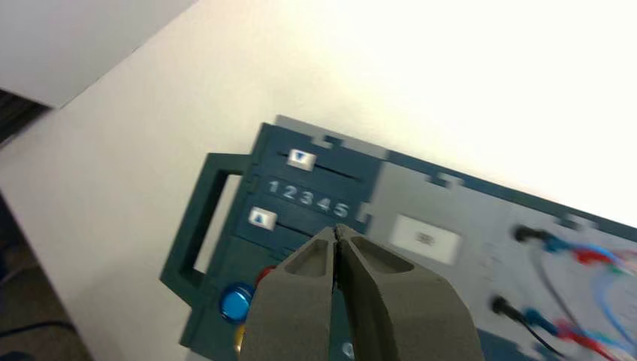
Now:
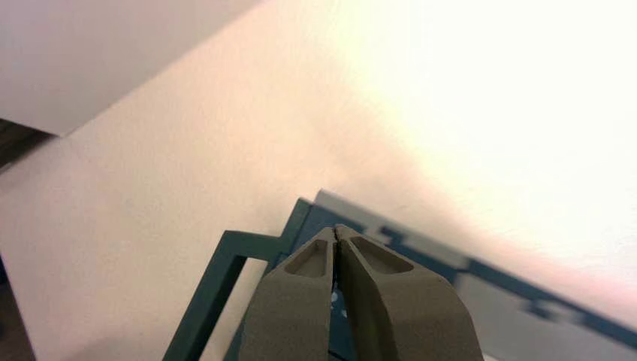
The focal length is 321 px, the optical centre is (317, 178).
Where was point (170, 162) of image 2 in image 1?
[157, 121]
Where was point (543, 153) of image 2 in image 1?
[455, 87]
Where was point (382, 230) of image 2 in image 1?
[326, 139]
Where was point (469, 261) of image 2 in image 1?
[388, 153]
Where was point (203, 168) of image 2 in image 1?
[186, 123]
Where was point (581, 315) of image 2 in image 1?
[463, 179]
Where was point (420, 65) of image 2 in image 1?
[357, 25]
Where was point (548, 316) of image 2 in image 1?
[443, 184]
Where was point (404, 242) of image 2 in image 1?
[341, 145]
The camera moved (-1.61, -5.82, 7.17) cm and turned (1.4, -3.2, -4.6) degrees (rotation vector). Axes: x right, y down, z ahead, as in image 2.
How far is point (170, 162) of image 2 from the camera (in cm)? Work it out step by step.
Same point in image 1: (157, 121)
Lens distortion: small
Corrected for the turn = (157, 121) rotated by (-1.4, 3.2, 4.6) degrees = (184, 119)
Parallax in y = 119 - 162 = -43 px
Pixels from centre = 119 - 178 = -59 px
Depth = (focal length * move down - pixels from centre * move ahead) / parallax = (321 * (-5.82) - (-59) * 7.17) / (-43) = (-1868.22 - (-423.03)) / (-43) = -1445.19 / (-43) = 33.6 cm
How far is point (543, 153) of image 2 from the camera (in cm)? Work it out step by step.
Same point in image 1: (455, 87)
Lens distortion: small
Corrected for the turn = (455, 87) rotated by (-1.4, 3.2, 4.6) degrees = (483, 105)
Parallax in x = 483 - 543 = -60 px
Pixels from centre = 483 - 317 = 166 px
Depth = (focal length * move right - pixels from centre * move ahead) / parallax = (321 * (-1.61) - 166 * 7.17) / (-60) = (-516.81 - 1190.22) / (-60) = -1707.03 / (-60) = 28.5 cm
